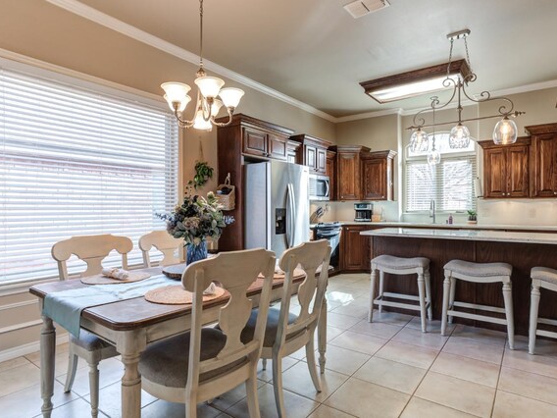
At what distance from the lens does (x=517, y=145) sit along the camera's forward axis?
16.8 feet

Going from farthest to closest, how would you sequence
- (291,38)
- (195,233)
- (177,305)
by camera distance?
(291,38)
(195,233)
(177,305)

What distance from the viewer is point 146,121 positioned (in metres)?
3.67

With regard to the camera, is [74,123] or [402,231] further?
[402,231]

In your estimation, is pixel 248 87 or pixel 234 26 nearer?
pixel 234 26

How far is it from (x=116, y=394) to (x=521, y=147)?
5.91 metres

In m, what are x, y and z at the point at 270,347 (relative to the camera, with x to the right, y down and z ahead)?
(-0.05, 0.80, 1.96)

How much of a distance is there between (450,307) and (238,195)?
104 inches

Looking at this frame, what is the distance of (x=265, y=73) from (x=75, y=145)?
2617 mm

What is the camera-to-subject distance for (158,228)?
3768 mm

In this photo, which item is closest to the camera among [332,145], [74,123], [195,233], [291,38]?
[195,233]

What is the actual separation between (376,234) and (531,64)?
3190mm

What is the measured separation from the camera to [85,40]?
312cm

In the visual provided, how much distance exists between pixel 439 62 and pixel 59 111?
4.33m

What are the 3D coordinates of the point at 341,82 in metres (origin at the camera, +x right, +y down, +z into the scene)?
(0.94, -1.88, 5.09)

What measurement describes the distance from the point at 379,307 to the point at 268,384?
1946 millimetres

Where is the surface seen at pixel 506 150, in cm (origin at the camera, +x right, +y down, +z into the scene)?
(349, -89, 523)

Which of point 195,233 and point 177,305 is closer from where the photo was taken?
point 177,305

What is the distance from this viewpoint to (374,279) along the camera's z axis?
3573 millimetres

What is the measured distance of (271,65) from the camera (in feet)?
14.4

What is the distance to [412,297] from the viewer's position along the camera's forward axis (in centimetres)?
358

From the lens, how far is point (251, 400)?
172cm

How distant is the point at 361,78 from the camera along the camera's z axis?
4.89m
